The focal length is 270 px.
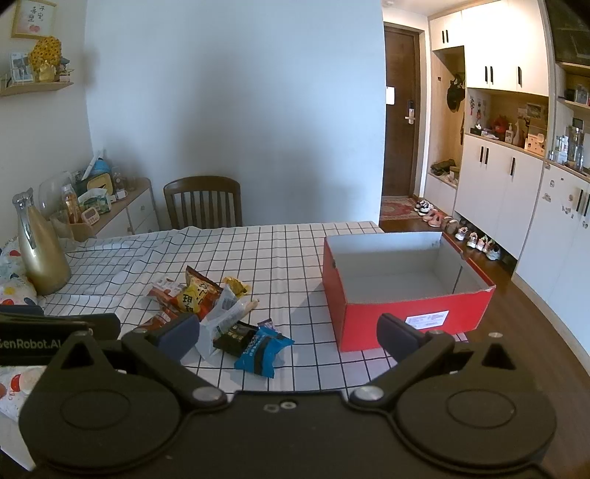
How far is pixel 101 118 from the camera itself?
1115mm

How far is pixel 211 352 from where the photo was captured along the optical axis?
0.419 metres

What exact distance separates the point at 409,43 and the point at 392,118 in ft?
3.259

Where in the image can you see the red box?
[405,313]

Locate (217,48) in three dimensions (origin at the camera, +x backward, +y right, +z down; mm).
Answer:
(-1033, -349, -982)

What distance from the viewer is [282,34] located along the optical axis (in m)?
1.020

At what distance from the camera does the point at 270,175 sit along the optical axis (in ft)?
4.550

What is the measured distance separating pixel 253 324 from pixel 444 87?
128.08 inches

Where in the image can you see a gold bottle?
(38, 250)

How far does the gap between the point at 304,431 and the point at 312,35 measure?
146.9 centimetres

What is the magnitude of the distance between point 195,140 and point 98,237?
70.1cm

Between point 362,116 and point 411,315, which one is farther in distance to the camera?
point 362,116

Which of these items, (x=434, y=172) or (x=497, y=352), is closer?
(x=497, y=352)

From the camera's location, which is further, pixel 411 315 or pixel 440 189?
pixel 440 189

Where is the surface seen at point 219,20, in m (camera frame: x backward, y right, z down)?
(-0.953, -0.342, -1.124)

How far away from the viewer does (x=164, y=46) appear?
3.229 feet

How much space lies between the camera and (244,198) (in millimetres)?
1437

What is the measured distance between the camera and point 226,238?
2.569 feet

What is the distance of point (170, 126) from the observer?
1207mm

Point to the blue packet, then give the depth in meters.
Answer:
(263, 350), 0.385 meters
